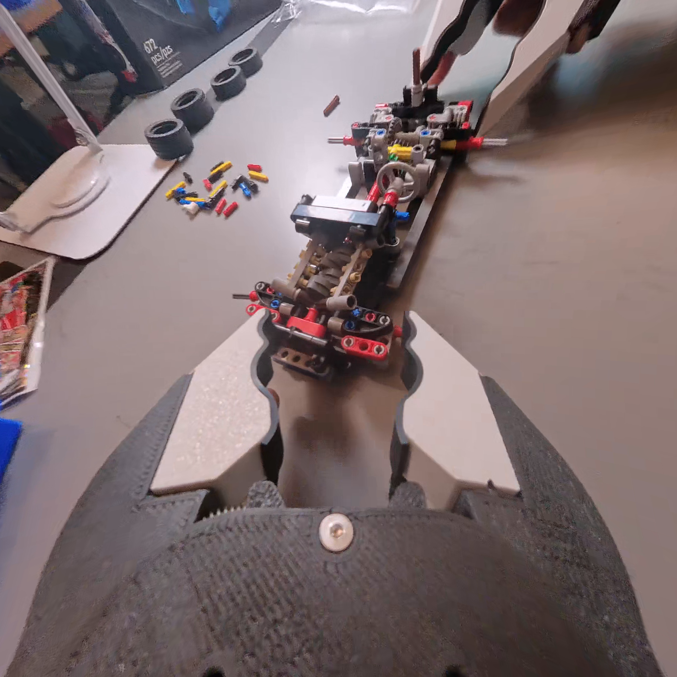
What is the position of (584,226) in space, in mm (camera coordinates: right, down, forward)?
(147, -67, 170)

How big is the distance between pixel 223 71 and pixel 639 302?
48.9 cm

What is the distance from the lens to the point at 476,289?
0.169 m

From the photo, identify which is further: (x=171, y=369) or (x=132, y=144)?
(x=132, y=144)

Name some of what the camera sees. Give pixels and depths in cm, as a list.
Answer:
- dark box (157, 44): 38.5 cm
- grey steering wheel (397, 179): 15.9 cm
- long lego car chassis (329, 256): 14.7 cm
- booklet (18, 322): 26.1 cm

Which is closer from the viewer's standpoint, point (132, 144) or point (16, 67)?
point (132, 144)

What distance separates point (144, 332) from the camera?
0.219 metres

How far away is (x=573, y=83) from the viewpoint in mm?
223

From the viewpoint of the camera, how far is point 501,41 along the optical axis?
27.0 centimetres

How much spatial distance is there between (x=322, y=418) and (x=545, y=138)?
252 millimetres

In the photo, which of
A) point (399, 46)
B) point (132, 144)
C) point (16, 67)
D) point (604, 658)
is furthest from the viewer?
point (16, 67)

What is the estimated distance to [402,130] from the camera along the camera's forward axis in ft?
0.680

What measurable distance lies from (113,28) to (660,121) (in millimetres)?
587

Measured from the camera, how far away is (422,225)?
0.596ft

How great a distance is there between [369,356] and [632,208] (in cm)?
18.3

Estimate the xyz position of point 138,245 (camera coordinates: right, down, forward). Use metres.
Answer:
(-0.189, -0.087, 0.268)

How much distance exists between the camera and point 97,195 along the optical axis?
0.316 m

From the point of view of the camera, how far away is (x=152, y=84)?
0.413 metres
